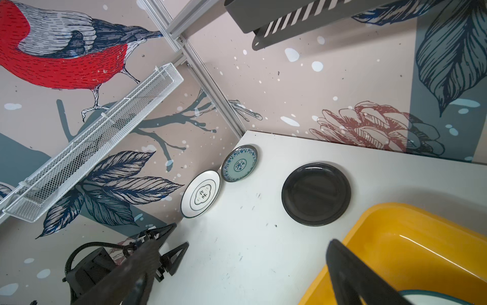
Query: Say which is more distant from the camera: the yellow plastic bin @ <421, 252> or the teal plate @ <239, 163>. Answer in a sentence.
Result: I think the teal plate.
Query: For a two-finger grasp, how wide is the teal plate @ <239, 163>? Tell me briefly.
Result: roughly 154 mm
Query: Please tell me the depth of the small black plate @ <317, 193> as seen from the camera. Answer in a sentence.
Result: The depth is 401 mm.
